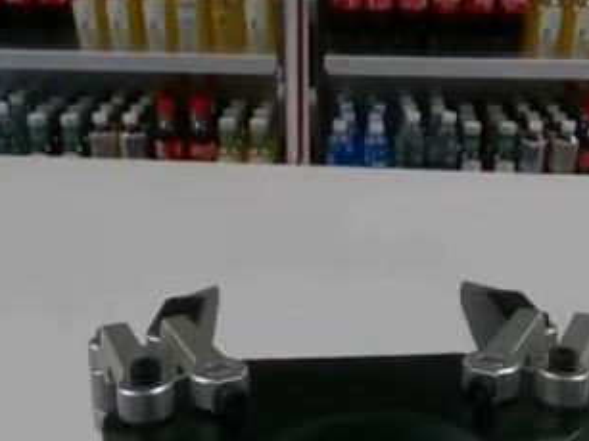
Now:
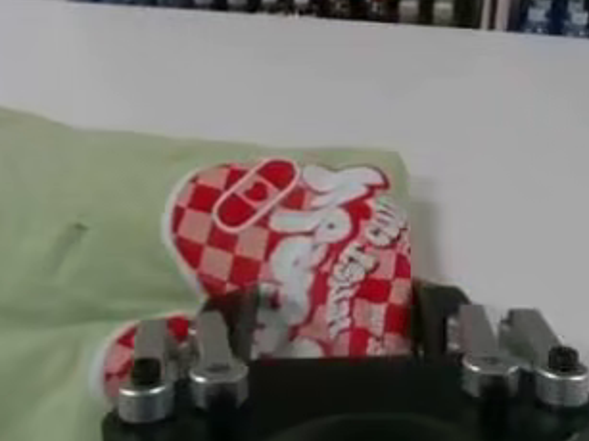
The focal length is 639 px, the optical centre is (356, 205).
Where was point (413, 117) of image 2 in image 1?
[71, 236]
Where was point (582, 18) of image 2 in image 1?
[378, 126]
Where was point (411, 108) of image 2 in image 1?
[74, 229]
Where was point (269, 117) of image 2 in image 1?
out of view
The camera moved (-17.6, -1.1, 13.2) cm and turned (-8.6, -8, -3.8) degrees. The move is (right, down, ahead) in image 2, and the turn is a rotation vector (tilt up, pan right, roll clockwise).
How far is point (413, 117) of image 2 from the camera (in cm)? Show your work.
Same point in image 1: (71, 236)
Lens distortion: small
Corrected for the turn = (71, 236) rotated by (8.6, 8, 3.8) degrees = (173, 125)
Shift in x = 173 - 413 = -240 px
Pixels from centre = 173 - 356 = -183 px
Depth = (focal length × move right - pixels from centre × move ahead) / shift = (639 × (-17.6) - (-183) × 13.2) / (-240) = (-11246.4 - (-2415.6)) / (-240) = -8830.8 / (-240) = 36.8 cm
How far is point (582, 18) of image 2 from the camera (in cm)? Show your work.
Same point in image 1: (378, 126)
Lens distortion: small
Corrected for the turn = (378, 126) rotated by (8.6, 8, 3.8) degrees = (479, 29)
Shift in x = 479 - 582 = -103 px
Pixels from centre = 479 - 356 = 123 px
Depth = (focal length × move right - pixels from centre × move ahead) / shift = (639 × (-17.6) - 123 × 13.2) / (-103) = (-11246.4 - 1623.6) / (-103) = -12870 / (-103) = 125.0 cm
